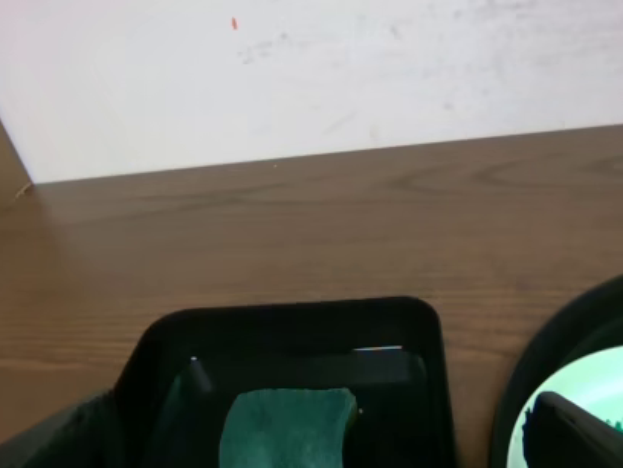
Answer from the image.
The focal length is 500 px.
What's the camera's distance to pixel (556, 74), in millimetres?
532

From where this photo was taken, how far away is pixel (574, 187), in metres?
0.455

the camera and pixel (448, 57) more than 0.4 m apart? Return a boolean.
True

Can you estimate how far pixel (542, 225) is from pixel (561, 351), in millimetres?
155

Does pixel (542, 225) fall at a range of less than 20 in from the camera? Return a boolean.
True

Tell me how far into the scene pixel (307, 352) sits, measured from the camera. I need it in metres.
0.331

